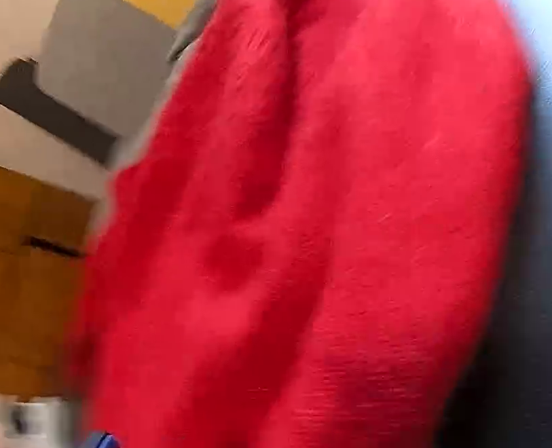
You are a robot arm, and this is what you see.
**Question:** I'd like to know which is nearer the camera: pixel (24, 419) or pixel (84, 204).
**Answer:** Pixel (24, 419)

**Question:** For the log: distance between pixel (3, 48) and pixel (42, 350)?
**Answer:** 1023 mm

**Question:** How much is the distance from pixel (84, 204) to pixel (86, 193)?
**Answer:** 51 mm

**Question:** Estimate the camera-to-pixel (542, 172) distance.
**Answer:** 122 mm

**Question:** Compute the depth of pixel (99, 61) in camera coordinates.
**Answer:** 987 mm

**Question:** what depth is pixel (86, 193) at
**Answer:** 1613 mm

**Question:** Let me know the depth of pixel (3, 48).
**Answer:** 1103 mm

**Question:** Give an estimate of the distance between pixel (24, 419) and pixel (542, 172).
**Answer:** 749 mm

